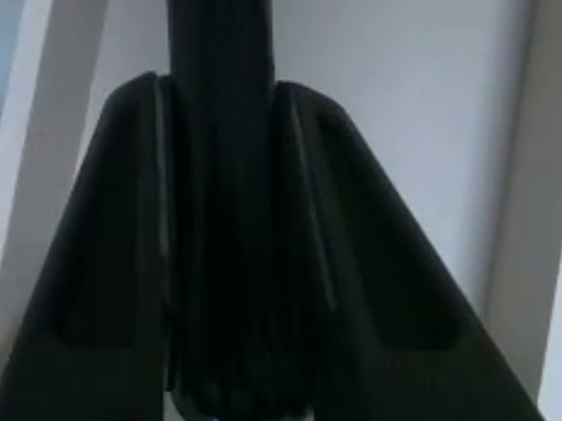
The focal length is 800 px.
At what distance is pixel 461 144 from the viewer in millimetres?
653

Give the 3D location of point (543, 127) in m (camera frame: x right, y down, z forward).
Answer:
(0.181, -0.060, 0.585)

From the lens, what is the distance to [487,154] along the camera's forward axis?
25.71 inches

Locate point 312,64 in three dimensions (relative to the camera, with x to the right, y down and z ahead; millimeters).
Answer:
(24, -120, 651)

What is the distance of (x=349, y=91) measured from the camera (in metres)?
0.65

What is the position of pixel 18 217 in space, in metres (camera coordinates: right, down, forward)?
(-0.168, 0.005, 0.489)

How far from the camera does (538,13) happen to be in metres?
0.63

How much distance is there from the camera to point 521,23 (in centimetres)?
64.8

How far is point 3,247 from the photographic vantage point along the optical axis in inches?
18.84

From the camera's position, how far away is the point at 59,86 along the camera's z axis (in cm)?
51.8

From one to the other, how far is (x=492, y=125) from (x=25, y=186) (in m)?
0.37

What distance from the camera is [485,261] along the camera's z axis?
0.66 meters

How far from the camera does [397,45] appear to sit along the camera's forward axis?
25.59 inches
